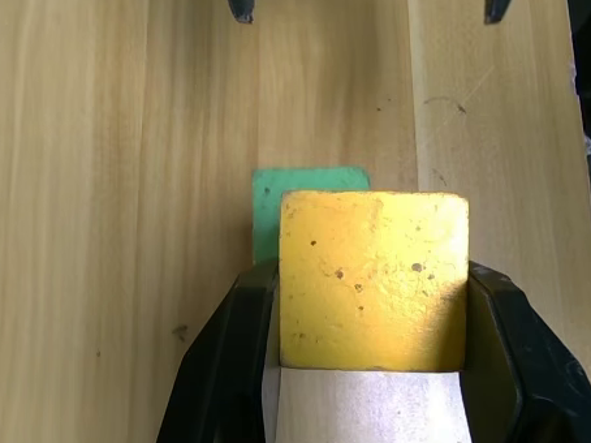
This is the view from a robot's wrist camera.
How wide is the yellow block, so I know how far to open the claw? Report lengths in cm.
Roughly 3.9 centimeters
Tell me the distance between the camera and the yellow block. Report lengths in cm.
Roughly 10.7 centimeters
